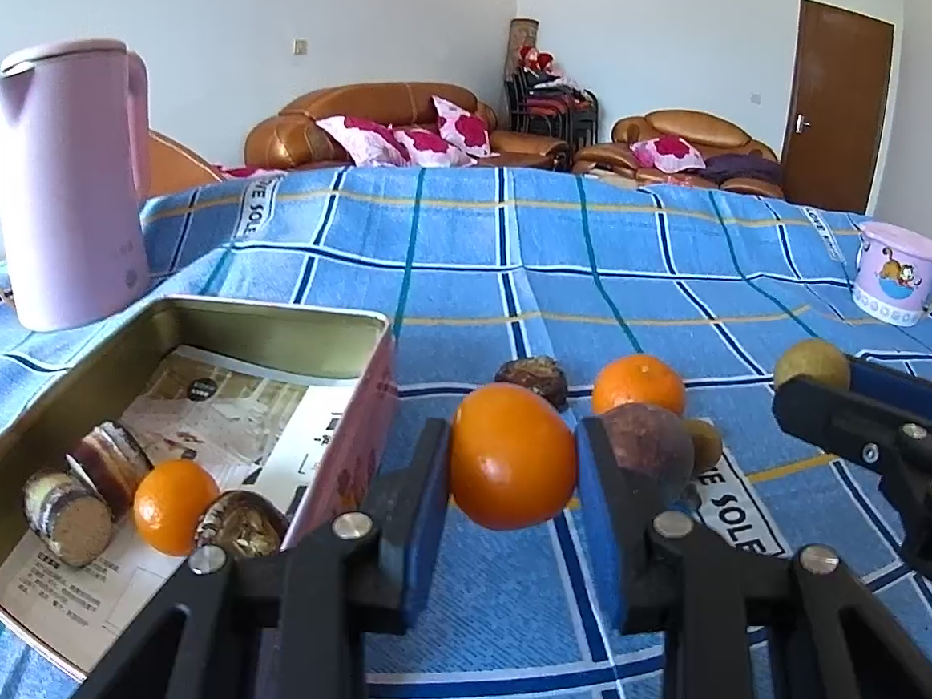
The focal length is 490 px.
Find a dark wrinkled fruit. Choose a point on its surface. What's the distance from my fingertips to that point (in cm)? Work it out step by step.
Where the fingertips would meet: pixel (512, 436), depth ≈ 13.1 cm
Dark wrinkled fruit: pixel (542, 377), depth ≈ 24.3 cm
Forward = object depth − fingertip depth = 24.3 − 13.1 = 11.2 cm
Right of the fingertips ≈ 1.5 cm
Down from the fingertips ≈ -0.1 cm
Distance = √(forward² + right² + down²) = √(11.2² + 1.5² + (-0.1)²) = 11.3 cm
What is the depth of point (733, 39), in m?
3.411
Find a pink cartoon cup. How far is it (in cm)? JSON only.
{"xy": [898, 264], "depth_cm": 36.4}
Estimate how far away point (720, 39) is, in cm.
345.5
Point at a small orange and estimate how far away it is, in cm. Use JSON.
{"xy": [168, 507], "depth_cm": 12.8}
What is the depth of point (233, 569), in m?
0.064
